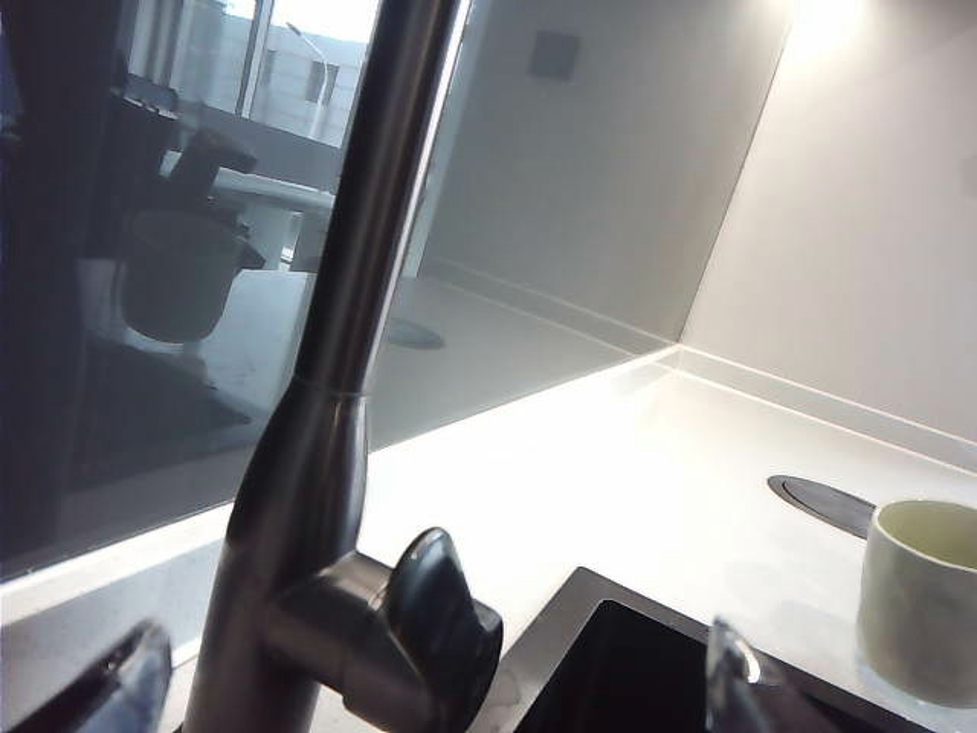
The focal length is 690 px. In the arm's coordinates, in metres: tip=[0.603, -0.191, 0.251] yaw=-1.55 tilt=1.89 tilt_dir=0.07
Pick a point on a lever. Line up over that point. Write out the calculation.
Lever: at (435, 619)
Where the gripper would land: below the picture
Error right in the picture ~ 0.000 m
Error up in the picture ~ 0.056 m
Picture right, in the arm's axes = (cos(yaw), sin(yaw)) = (cos(-1.55), sin(-1.55)) = (0.021, -1.000)
Picture up, in the arm's axes = (-sin(yaw), cos(yaw)) = (1.000, 0.021)
Move = error right * picture right + error up * picture up = 0.000 * (0.021, -1.000) + 0.056 * (1.000, 0.021) = (0.056, 0.001) m
Goal = tip + move = (0.603, -0.191) + (0.056, 0.001) = (0.659, -0.190) m
Distance to move = sqrt(0.056**2 + 0.001**2) = 0.056 m
Already lined up (within 0.02 m)? 0.056 >= 0.02, so no
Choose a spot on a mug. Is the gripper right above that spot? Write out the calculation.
Mug: at (921, 596)
Where the gripper would land: below the picture
Error right in the picture ~ 0.269 m
Error up in the picture ~ 0.274 m
Picture right, in the arm's axes = (cos(yaw), sin(yaw)) = (cos(-1.55), sin(-1.55)) = (0.021, -1.000)
Picture up, in the arm's axes = (-sin(yaw), cos(yaw)) = (1.000, 0.021)
Move = error right * picture right + error up * picture up = 0.269 * (0.021, -1.000) + 0.274 * (1.000, 0.021) = (0.280, -0.263) m
Goal = tip + move = (0.603, -0.191) + (0.280, -0.263) = (0.883, -0.454) m
Distance to move = sqrt(0.280**2 + (-0.263)**2) = 0.384 m
Lined up (within 0.02 m)? 0.384 >= 0.02, so no
